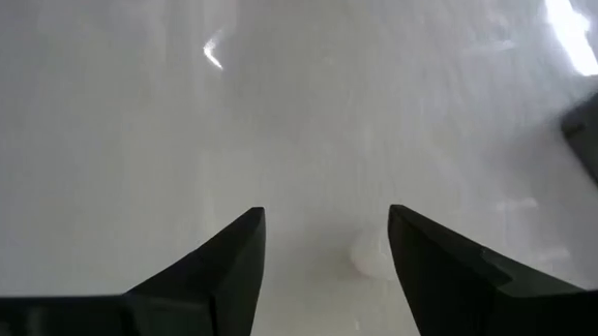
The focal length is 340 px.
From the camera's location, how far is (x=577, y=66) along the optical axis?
11.65 inches

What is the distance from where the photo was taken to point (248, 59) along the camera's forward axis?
277mm

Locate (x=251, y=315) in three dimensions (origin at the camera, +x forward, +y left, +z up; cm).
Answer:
(8.8, 1.2, -3.9)

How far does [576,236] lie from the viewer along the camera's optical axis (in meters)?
0.25

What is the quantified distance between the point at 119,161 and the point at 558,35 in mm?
393

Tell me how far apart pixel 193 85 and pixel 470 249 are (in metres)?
0.24

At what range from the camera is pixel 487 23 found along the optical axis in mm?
305

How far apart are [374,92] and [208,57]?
0.14 m

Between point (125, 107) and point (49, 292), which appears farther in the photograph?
point (125, 107)

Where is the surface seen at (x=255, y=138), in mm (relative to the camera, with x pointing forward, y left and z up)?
(257, 33, 23)

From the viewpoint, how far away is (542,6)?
1.032ft

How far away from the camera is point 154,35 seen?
27.8cm

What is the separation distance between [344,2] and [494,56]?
0.14 m

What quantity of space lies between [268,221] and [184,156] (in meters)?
0.08

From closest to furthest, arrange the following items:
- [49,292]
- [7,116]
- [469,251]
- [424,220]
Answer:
[469,251], [424,220], [49,292], [7,116]

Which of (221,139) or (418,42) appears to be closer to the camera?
(221,139)

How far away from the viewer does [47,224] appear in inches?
8.97

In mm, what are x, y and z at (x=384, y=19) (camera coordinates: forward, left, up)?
(298, -76, 133)

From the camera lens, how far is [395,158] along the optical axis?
0.848 ft

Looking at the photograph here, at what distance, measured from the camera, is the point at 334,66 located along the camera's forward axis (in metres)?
0.28

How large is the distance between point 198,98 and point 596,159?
309 millimetres

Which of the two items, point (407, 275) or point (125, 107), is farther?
point (125, 107)

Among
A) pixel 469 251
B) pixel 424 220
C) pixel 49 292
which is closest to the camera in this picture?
pixel 469 251
